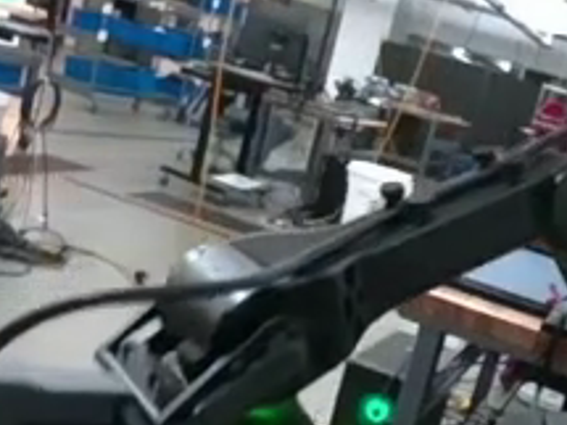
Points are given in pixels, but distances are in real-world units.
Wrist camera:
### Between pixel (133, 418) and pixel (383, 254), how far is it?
about 0.133 meters

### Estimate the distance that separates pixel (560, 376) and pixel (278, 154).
about 4.434 meters

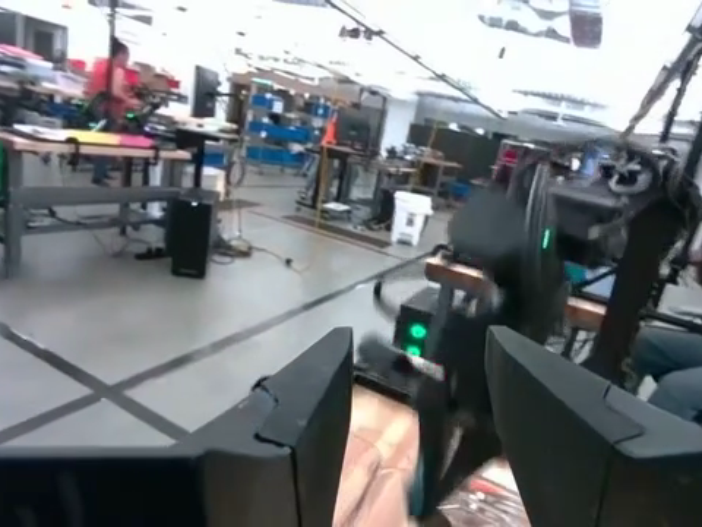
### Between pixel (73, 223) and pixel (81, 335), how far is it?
about 1.540 meters

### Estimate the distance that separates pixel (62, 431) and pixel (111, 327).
about 0.932 meters

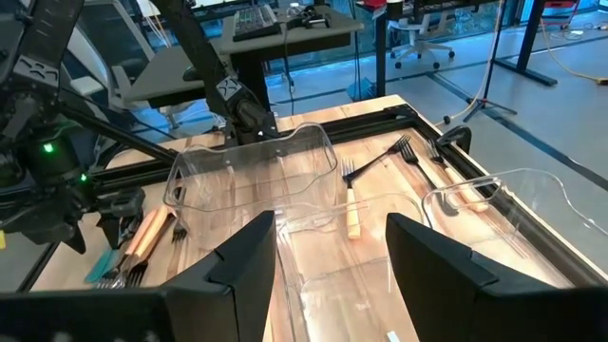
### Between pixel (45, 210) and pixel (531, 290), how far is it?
about 0.518 meters

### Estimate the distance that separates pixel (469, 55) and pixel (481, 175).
about 3.473 meters

